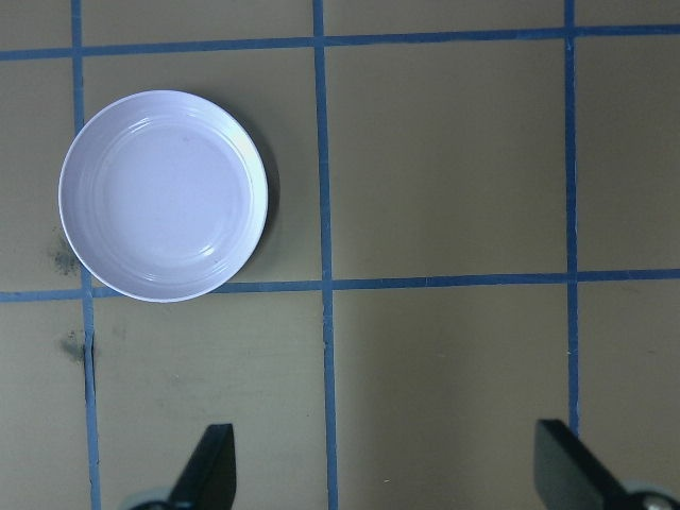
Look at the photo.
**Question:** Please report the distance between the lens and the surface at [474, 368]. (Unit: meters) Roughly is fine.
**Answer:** It's about 0.48 m away.

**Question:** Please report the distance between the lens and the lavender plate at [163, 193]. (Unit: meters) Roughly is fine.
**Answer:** It's about 0.48 m away.

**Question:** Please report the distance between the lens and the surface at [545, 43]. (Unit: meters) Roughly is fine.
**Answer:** It's about 0.48 m away.

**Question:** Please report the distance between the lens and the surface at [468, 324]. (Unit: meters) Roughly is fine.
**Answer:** It's about 0.48 m away.

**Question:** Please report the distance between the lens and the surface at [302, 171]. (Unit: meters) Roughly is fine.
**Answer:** It's about 0.48 m away.

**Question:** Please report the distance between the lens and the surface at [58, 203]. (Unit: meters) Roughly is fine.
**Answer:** It's about 0.46 m away.

